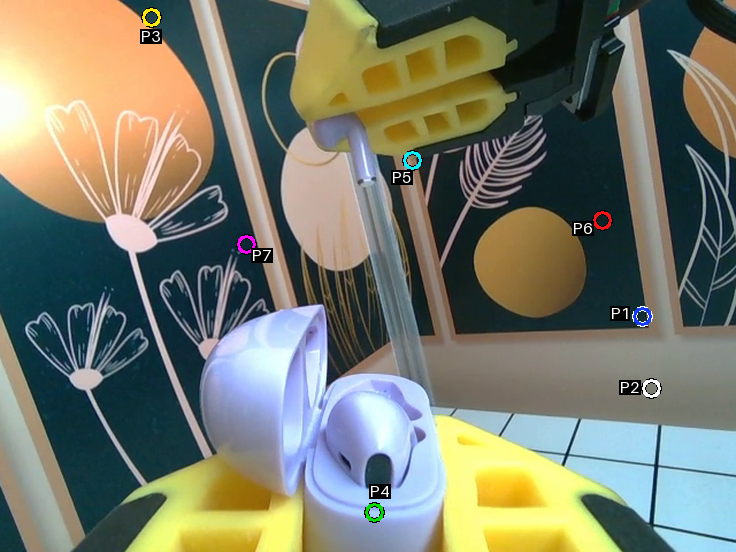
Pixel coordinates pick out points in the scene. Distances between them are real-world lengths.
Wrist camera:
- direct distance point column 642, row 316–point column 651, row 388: 11.0 cm.
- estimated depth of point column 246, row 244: 62.9 cm.
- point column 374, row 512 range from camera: 6.3 cm.
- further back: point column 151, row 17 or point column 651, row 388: Point column 651, row 388.
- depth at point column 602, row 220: 65.1 cm.
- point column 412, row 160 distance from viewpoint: 79.5 cm.
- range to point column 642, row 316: 65.3 cm.
